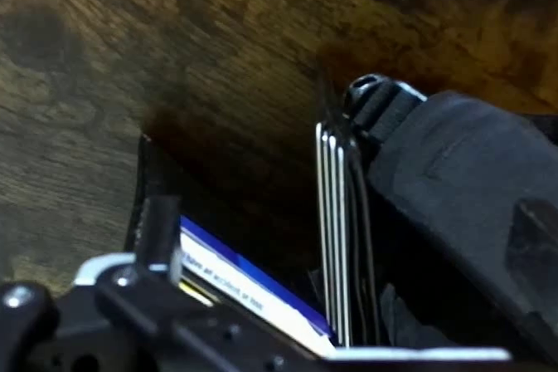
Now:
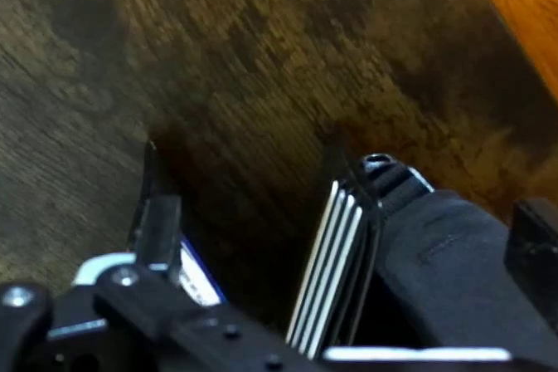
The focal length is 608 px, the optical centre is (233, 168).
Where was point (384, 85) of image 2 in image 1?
[354, 1]
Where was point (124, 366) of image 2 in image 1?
on the gripper
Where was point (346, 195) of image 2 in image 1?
[328, 137]
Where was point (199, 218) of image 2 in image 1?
[215, 190]
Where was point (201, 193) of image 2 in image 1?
[211, 166]
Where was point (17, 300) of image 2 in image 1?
on the gripper
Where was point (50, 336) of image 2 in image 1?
on the gripper
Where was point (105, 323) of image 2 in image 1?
on the gripper
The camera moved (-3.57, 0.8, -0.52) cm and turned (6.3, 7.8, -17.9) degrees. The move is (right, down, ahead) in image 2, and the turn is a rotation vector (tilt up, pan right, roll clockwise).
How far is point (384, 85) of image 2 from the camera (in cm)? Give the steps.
Match in image 1: (354, 1)
Lens distortion: small
Corrected for the turn = (354, 1) rotated by (-6.3, -7.8, 17.9) degrees = (303, 103)
Disparity in x = 303 − 384 = -81 px
Pixels from centre = 303 − 233 = 70 px
Depth = (focal length × move right − pixels from centre × move ahead) / disparity = (608 × (-3.57) − 70 × (-0.52)) / (-81) = (-2170.56 − (-36.4)) / (-81) = -2134.16 / (-81) = 26.3 cm
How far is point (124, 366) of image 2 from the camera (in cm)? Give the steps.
Match in image 1: it moves with the camera, so can't triangulate
Depth by eye ≈ 11.8 cm
